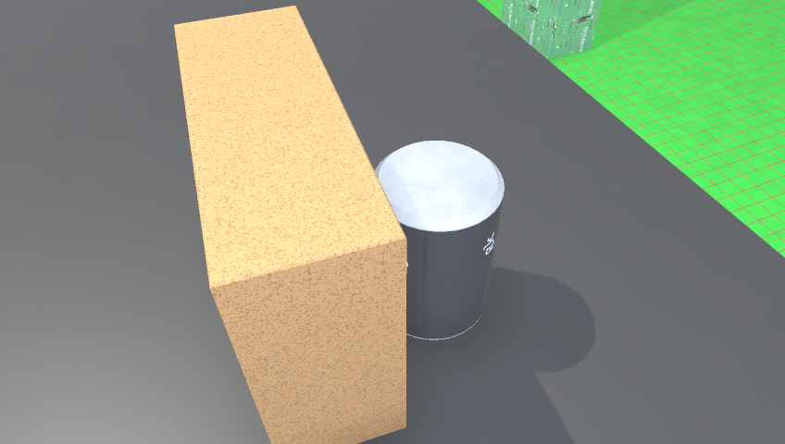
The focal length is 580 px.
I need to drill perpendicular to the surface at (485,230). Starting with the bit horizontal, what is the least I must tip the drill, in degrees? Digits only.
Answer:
0
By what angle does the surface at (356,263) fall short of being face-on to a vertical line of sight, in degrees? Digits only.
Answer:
90
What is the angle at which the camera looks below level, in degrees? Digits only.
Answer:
46
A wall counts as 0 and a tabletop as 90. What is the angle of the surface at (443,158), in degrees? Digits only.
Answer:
90
